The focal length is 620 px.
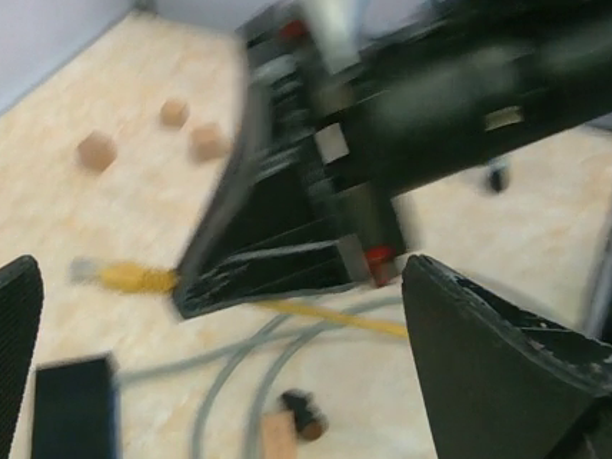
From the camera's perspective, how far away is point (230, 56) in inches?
33.10

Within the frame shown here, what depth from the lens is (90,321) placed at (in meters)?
0.562

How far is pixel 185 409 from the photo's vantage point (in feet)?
1.669

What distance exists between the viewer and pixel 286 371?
0.534 meters

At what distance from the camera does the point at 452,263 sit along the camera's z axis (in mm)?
608

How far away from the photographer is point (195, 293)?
0.256 m

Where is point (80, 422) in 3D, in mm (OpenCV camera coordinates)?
(-176, 151, 472)

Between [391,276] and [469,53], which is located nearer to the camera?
[469,53]

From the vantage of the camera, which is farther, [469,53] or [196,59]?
[196,59]

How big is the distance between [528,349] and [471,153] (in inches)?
5.20

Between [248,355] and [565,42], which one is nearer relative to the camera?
[565,42]

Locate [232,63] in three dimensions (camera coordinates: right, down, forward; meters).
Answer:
(-0.102, -0.227, 0.830)

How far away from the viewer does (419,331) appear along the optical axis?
0.468ft

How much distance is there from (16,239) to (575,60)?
1.900 ft

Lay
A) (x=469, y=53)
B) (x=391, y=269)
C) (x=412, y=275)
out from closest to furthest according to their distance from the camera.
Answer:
1. (x=412, y=275)
2. (x=469, y=53)
3. (x=391, y=269)

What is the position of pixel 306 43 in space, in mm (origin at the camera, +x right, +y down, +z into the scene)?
(0, -61, 202)

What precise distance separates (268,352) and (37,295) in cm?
41.6

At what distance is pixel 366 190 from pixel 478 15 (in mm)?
68

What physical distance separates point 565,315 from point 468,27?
425 millimetres

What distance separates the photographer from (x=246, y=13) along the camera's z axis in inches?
36.20

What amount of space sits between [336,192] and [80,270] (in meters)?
0.453

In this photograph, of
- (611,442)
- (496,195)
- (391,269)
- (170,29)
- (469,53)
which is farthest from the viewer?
(170,29)

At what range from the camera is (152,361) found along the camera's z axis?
536mm
